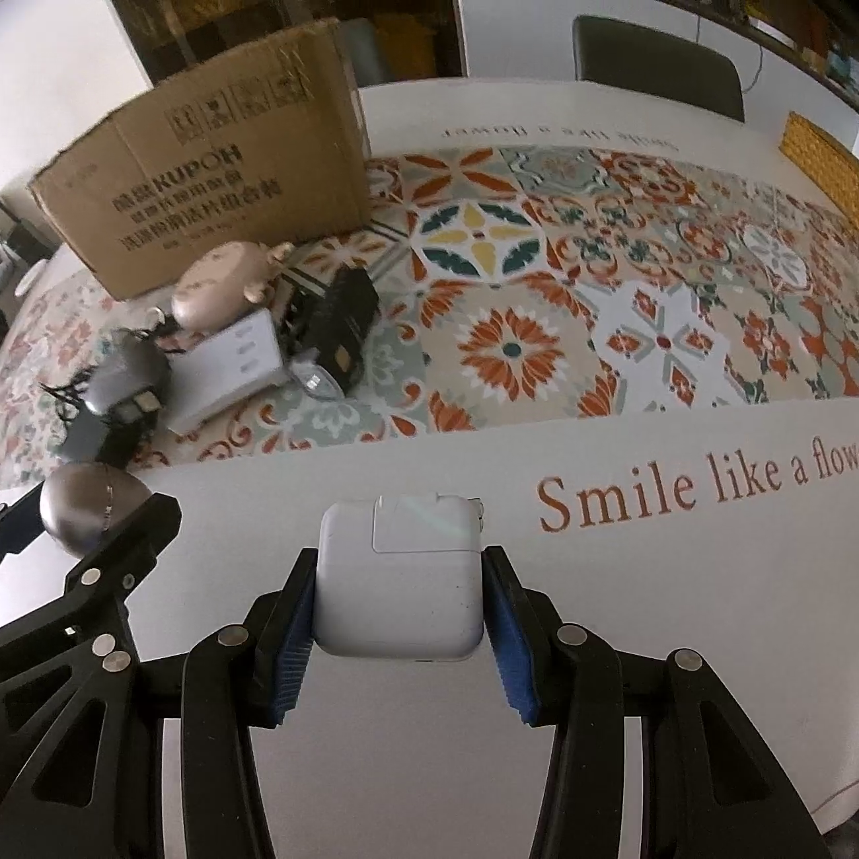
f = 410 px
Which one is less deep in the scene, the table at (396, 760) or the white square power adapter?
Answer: the white square power adapter
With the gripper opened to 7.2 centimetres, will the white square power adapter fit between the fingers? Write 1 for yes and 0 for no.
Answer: 1
